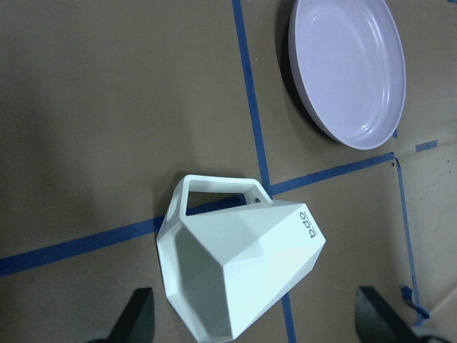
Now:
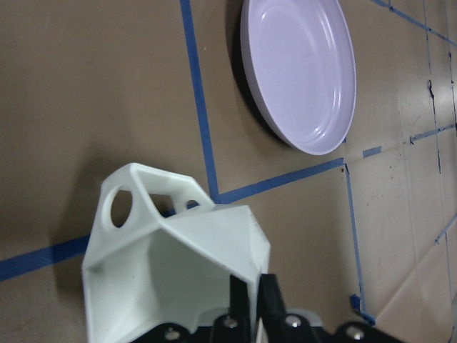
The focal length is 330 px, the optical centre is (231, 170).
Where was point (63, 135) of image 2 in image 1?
[146, 136]
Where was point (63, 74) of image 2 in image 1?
[145, 89]
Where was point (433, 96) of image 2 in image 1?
out of view
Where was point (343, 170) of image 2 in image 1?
[393, 164]
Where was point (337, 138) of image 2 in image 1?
[386, 133]
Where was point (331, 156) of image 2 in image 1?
[381, 151]
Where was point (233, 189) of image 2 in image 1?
[283, 180]
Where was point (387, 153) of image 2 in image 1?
[444, 147]
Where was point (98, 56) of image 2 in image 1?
[170, 73]
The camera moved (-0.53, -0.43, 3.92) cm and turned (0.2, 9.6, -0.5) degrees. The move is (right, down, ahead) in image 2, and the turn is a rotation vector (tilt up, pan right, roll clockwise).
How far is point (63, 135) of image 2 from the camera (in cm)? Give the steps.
Match in image 1: (146, 136)
Lens distortion: small
With the camera's turn undone = (146, 136) rotated by (-0.2, -9.6, 0.5) degrees = (84, 134)
Shift in x = 84 - 63 = 21 px
Pixels from centre = 84 - 231 = -147 px
Depth = (focal length * move right - pixels from centre * move ahead) / shift = (330 * (-0.53) - (-147) * 3.92) / 21 = (-174.9 - (-576.24)) / 21 = 401.34 / 21 = 19.1 cm
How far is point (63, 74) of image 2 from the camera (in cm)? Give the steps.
Match in image 1: (145, 89)
Lens distortion: small
With the camera's turn undone = (145, 89) rotated by (-0.2, -9.6, 0.5) degrees = (84, 84)
Shift in x = 84 - 63 = 21 px
Pixels from centre = 84 - 231 = -147 px
Depth = (focal length * move right - pixels from centre * move ahead) / shift = (330 * (-0.53) - (-147) * 3.92) / 21 = (-174.9 - (-576.24)) / 21 = 401.34 / 21 = 19.1 cm
